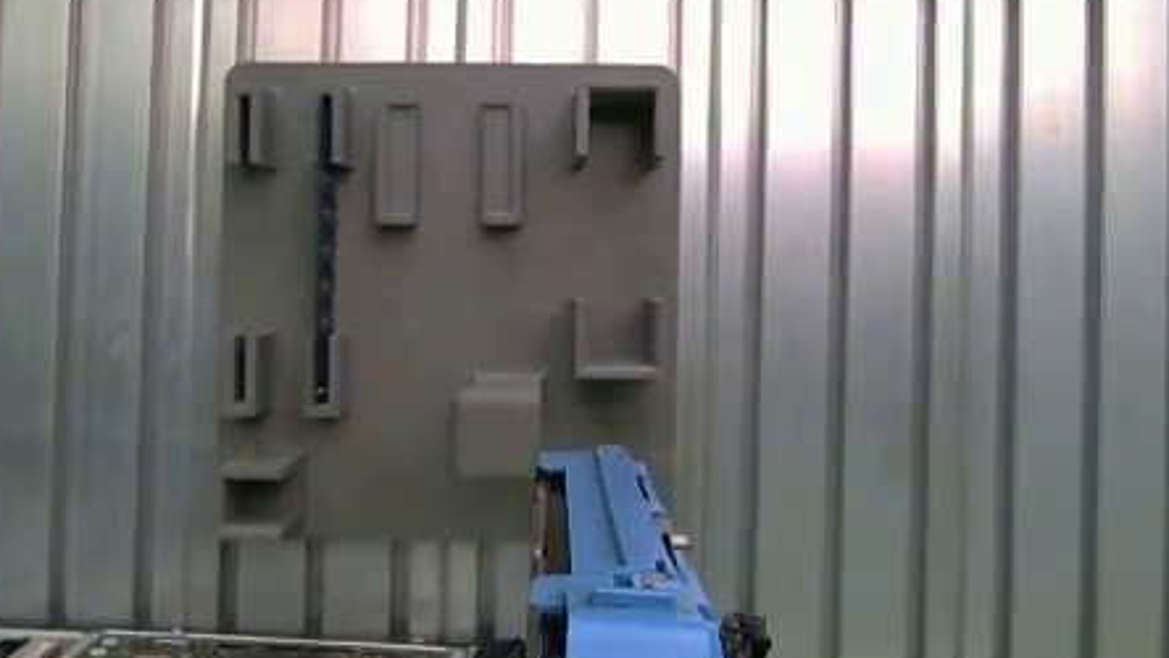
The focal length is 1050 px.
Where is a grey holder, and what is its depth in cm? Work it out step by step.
Pixel: (454, 235)
Edges: (450, 67), (450, 538)
Apparent span = 538 - 67 = 471 px
Physical span ~ 21.3 cm
Distance from the camera = focal length * physical span / apparent span = 1050 * 21.3 / 471 = 47.5 cm
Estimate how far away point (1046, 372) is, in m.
0.48
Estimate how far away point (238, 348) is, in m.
0.45
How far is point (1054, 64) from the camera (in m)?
0.48
